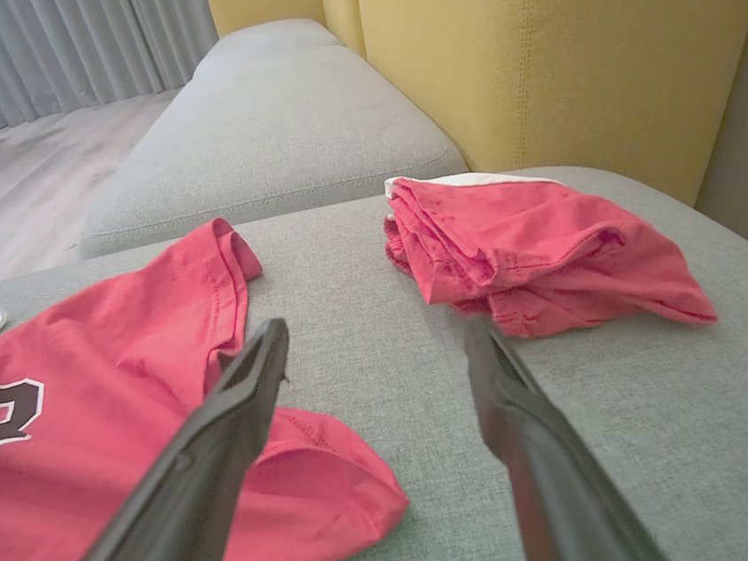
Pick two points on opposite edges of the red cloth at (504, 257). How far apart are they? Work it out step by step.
Physical span ≈ 17.1 cm
Edge pixels: (389, 256), (684, 260)
Span in pixels = √((684 − 389)² + (260 − 256)²) = 295 px
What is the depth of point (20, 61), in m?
3.02
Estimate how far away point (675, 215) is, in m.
0.35
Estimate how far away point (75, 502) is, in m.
0.19
